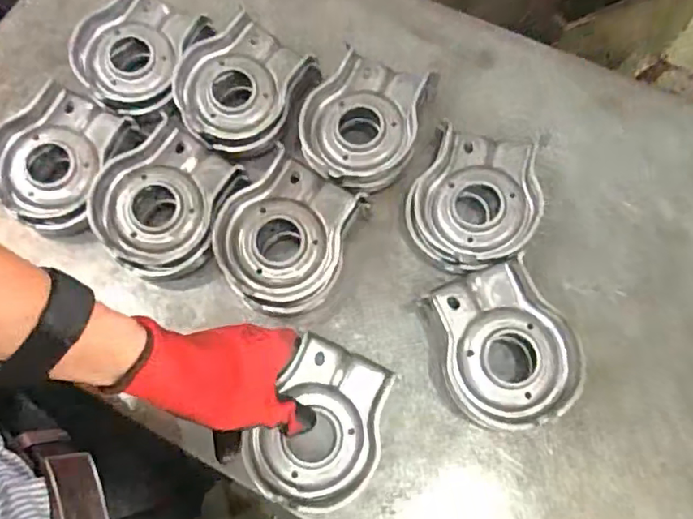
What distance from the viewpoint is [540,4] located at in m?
1.578

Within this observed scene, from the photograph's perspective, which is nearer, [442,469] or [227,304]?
[442,469]

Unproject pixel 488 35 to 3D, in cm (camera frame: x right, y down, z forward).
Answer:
(14.5, -23.0, 58.3)

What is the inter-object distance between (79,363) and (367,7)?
474 mm

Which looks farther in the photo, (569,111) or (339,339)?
(569,111)

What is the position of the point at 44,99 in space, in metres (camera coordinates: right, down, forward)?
(-0.280, -0.148, 0.528)

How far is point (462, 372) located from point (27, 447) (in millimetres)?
299

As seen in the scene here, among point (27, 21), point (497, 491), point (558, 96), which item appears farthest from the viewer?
point (27, 21)

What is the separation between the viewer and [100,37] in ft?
1.835

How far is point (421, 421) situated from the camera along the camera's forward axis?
46.1 cm

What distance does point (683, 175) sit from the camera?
0.526 metres

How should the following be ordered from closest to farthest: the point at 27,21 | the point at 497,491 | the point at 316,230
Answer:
the point at 497,491, the point at 316,230, the point at 27,21

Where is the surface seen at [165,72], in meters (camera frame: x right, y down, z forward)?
(-0.179, -0.184, 0.561)

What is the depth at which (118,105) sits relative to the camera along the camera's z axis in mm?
539

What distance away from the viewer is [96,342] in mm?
310

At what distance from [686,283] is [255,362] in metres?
0.375

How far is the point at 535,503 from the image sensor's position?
0.438m

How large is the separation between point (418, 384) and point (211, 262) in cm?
21.0

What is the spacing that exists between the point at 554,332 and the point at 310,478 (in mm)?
221

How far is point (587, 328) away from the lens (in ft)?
1.585

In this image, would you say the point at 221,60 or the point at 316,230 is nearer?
the point at 316,230

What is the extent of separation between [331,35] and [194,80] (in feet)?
0.541

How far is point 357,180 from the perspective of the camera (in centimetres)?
50.1
